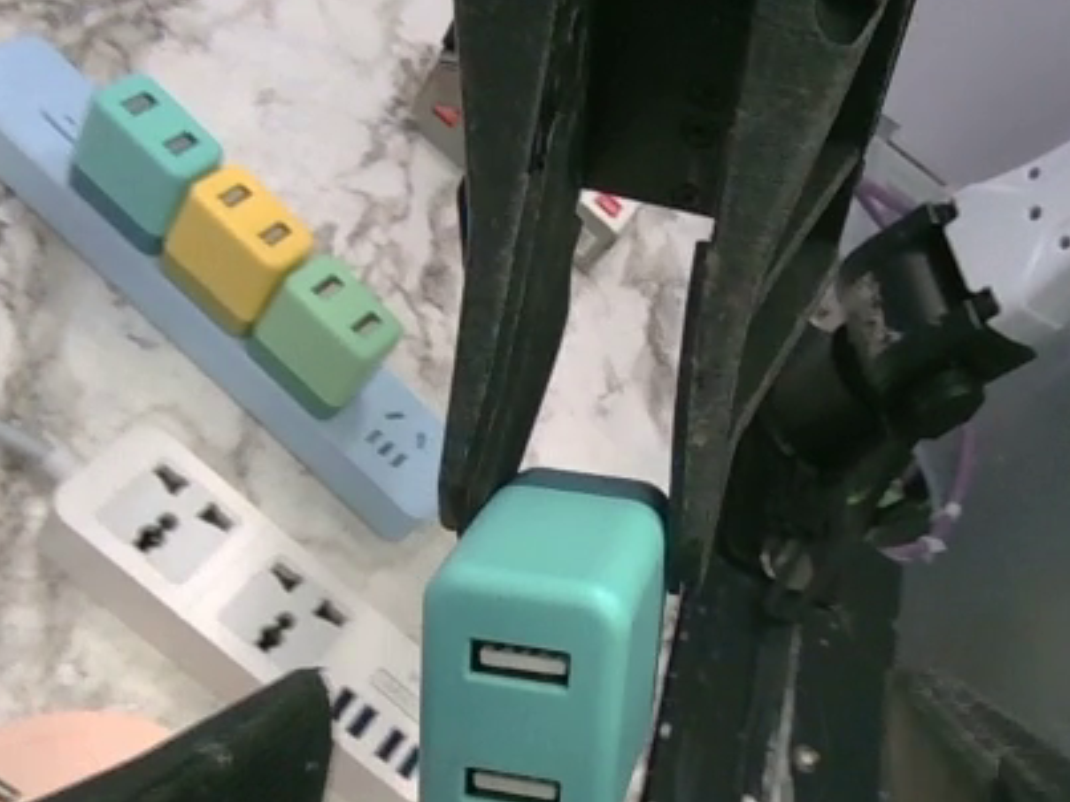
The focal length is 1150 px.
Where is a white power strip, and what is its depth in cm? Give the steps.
Position in the image: (163, 543)
Edges: (207, 685), (312, 559)
Apparent size = sqrt((312 - 207)^2 + (685 - 559)^2) = 164 px
Physical size ≈ 5.4 cm
Depth = focal length * physical size / apparent size = 1150 * 5.4 / 164 = 37.9 cm
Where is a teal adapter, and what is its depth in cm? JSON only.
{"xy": [548, 590], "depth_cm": 13.8}
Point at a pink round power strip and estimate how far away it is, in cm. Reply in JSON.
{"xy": [38, 755], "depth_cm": 32.8}
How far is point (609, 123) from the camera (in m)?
0.191
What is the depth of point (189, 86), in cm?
48.9
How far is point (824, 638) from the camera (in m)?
0.568
